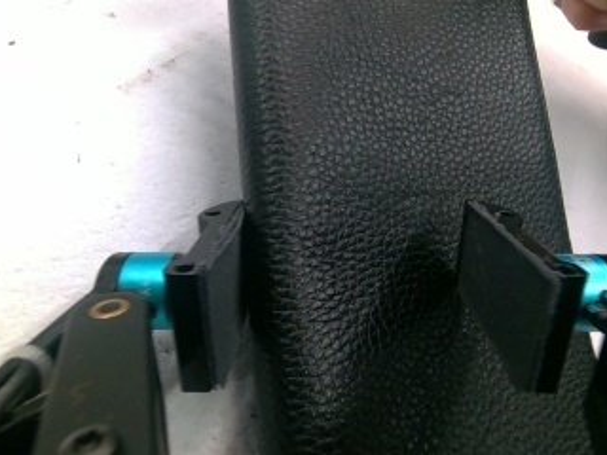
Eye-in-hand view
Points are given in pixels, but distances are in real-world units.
[request] Based on this photo, what's the distance between the spot at (331, 82) and the spot at (380, 264)? No need to be exact. Reply in plain English.
[reply] My estimate is 5 cm.
[request] What distance is there between the spot at (196, 112) and the spot at (253, 201)? No need to be exact. Reply in plain English.
[reply] About 6 cm, straight-line.
[request] Distance between the spot at (291, 226) and the spot at (594, 146) please
No need to be exact. Reply in plain English.
[reply] 23 cm or so.
[request] Seen from the camera, which is farther off, the spot at (291, 226) or the spot at (200, 135)? Reply in plain English.
[reply] The farther one is the spot at (200, 135).
[request] Report the depth value at the spot at (380, 264). No need to be exact. Reply in plain English.
[reply] That's 9 cm.
[request] distance camera the spot at (594, 146)
No need to be exact. Reply in plain English.
[reply] I'd estimate 23 cm.
[request] Say whether the spot at (331, 82) sits closer to the lens than the spot at (196, 112) does. Return a boolean.
[reply] true
[request] I want to know how far the spot at (253, 201) is from the camera. No need to be exact. Reply in plain English.
[reply] About 9 cm.
